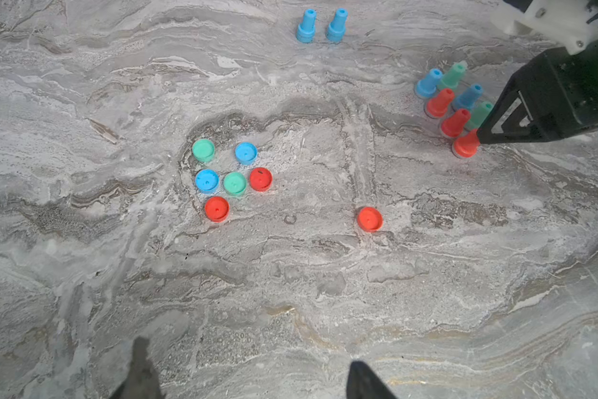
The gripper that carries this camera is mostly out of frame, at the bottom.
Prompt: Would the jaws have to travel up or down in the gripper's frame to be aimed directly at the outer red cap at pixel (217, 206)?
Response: Down.

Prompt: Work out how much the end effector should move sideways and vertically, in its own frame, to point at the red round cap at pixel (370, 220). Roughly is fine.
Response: Right by 13 cm / down by 10 cm.

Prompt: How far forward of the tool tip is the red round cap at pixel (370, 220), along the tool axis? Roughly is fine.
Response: 25 cm.

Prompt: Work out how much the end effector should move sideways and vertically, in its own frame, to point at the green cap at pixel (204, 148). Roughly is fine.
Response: Left by 6 cm / down by 4 cm.

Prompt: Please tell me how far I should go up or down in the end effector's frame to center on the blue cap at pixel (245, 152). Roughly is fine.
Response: Down by 4 cm.

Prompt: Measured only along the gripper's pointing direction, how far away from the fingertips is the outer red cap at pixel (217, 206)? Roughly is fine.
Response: 25 cm.

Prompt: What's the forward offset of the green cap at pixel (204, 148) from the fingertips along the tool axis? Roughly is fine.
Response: 31 cm.

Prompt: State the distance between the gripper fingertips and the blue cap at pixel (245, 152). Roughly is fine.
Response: 31 cm.

